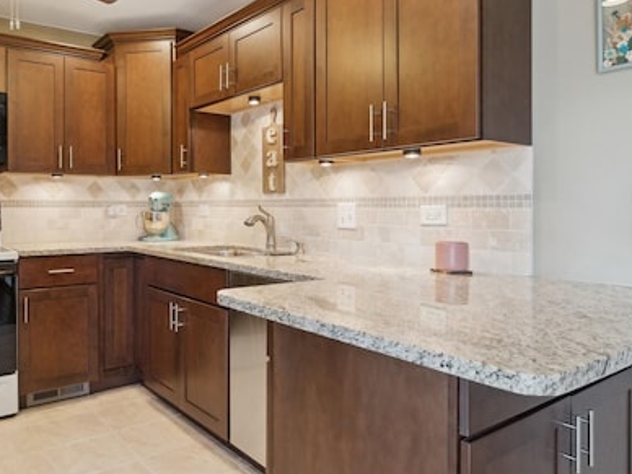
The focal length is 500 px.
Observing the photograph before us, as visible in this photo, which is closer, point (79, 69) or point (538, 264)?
point (538, 264)

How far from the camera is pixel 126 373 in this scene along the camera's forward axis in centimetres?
308

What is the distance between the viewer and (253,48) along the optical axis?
257 centimetres

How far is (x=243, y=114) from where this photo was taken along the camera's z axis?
316 cm

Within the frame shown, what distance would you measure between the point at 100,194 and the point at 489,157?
2675 millimetres

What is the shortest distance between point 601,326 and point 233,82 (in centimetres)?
214

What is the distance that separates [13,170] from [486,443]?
295cm

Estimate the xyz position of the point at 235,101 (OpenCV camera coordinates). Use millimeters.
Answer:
(-483, -800, 2857)

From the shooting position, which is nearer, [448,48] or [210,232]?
[448,48]

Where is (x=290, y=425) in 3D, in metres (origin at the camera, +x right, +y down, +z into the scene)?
(-0.08, 0.53, 1.43)

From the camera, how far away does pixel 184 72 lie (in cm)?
305

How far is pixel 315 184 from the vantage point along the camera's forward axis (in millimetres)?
2699

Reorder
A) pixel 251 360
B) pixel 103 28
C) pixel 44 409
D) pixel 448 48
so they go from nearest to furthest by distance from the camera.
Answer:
pixel 448 48 < pixel 251 360 < pixel 44 409 < pixel 103 28

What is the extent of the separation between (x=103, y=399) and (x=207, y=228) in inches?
50.9

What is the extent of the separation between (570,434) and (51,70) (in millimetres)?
3228

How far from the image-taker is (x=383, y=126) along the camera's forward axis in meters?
1.91

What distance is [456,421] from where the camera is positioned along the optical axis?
1.02 meters

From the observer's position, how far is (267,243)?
284 cm

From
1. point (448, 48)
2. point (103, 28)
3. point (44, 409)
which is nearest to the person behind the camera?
point (448, 48)

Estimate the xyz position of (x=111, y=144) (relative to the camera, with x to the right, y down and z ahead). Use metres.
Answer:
(-1.42, -0.64, 3.23)

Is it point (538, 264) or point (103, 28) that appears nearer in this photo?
point (538, 264)

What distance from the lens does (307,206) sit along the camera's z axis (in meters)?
2.74

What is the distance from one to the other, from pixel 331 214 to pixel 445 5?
1.17 m
